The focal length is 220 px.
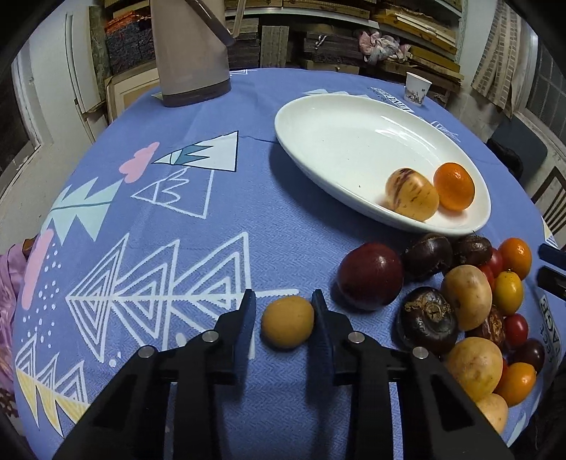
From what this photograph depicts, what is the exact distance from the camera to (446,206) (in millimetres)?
166

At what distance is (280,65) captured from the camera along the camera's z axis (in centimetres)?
104.2

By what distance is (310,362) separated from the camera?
4.23 inches

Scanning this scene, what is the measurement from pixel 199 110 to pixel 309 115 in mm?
203

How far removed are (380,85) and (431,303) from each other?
673 mm

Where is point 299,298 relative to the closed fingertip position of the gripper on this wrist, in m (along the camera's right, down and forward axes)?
(0.008, -0.005, -0.020)

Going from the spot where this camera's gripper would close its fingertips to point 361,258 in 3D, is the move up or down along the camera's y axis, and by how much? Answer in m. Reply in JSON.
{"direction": "up", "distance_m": 0.026}

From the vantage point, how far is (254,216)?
0.168 metres

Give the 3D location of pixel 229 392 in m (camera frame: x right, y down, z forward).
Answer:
(-0.030, 0.083, 0.095)

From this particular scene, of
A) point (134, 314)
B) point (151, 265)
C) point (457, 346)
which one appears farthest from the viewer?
point (151, 265)

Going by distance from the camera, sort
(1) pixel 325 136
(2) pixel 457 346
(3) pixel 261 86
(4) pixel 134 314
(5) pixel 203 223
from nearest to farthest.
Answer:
(2) pixel 457 346
(4) pixel 134 314
(5) pixel 203 223
(1) pixel 325 136
(3) pixel 261 86

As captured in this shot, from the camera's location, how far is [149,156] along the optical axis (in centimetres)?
22.4

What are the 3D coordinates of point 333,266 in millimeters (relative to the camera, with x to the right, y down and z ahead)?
(33, 18, 144)

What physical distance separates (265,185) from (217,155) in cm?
7.7

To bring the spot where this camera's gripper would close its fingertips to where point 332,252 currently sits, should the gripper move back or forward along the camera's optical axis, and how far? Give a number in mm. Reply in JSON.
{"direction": "forward", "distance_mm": 20}

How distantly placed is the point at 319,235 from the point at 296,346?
0.081 meters

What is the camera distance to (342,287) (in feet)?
0.378

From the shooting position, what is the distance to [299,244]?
15.4 cm

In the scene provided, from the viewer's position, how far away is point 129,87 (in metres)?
0.828

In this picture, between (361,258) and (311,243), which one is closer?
(361,258)

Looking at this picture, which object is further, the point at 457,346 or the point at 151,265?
the point at 151,265

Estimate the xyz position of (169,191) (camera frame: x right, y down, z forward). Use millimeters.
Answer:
(-109, -47, 184)

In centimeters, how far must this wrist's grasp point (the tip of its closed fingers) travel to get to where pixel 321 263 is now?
3.5

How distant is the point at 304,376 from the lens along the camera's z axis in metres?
0.102

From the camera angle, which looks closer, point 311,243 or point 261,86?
point 311,243

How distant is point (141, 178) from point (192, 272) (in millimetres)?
145

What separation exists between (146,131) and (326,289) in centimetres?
35.5
